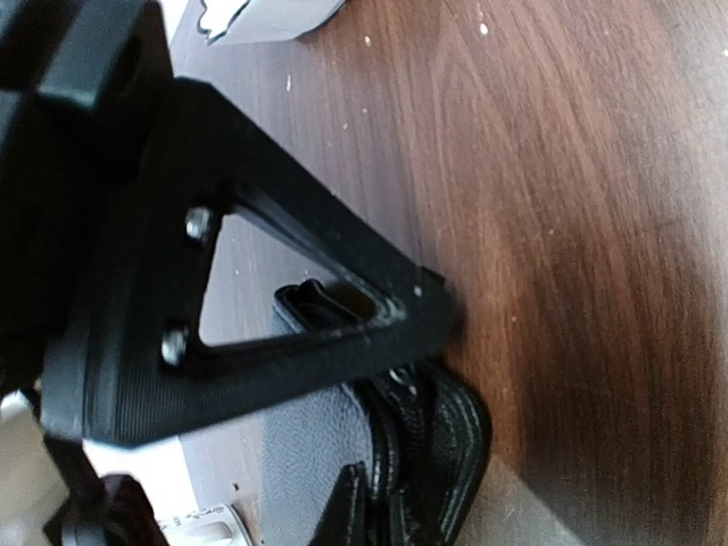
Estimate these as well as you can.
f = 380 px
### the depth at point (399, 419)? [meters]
About 0.10 m

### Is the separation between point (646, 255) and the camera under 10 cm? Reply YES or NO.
YES

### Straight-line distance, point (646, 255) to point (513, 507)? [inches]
About 3 in

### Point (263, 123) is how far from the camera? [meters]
About 0.20 m

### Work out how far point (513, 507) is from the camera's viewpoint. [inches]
About 4 in

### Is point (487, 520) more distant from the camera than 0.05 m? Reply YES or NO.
YES

